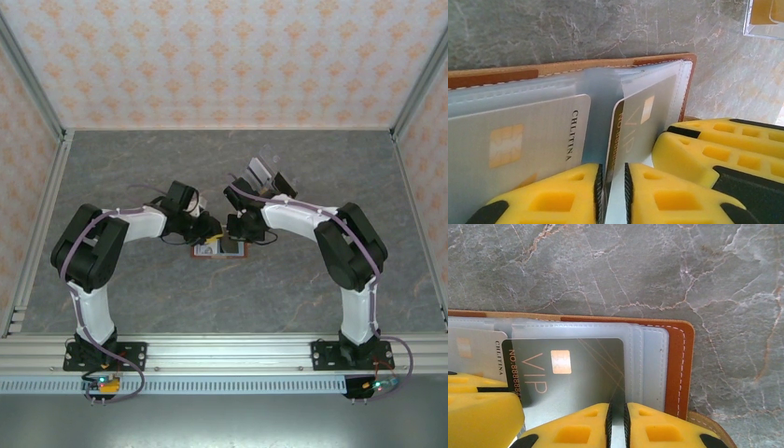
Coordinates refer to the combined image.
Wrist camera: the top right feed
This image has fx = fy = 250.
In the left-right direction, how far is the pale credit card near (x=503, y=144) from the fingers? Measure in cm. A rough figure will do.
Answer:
It's 3 cm left.
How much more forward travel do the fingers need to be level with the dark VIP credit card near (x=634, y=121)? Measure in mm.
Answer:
Something like 11 mm.
